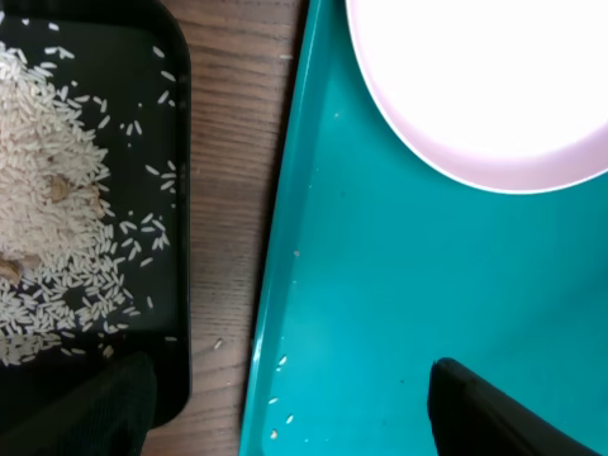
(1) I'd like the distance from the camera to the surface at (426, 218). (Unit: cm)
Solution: 22.0
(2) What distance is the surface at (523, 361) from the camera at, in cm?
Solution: 26.5
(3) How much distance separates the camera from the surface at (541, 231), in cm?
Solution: 23.5
